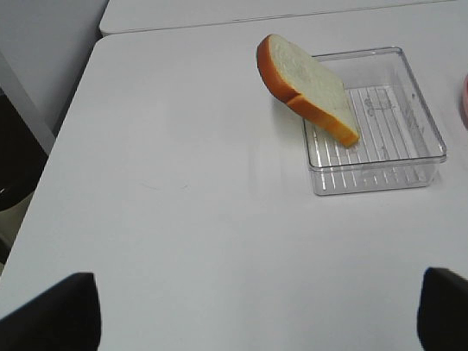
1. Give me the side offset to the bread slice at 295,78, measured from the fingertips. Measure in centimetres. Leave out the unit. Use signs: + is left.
-4.4
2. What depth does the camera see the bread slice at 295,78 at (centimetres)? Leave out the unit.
44.2
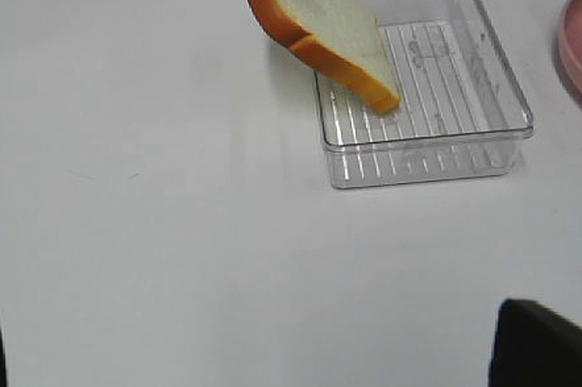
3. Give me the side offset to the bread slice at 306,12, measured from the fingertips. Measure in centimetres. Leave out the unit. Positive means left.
-4.6
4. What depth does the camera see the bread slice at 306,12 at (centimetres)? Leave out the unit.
44.1
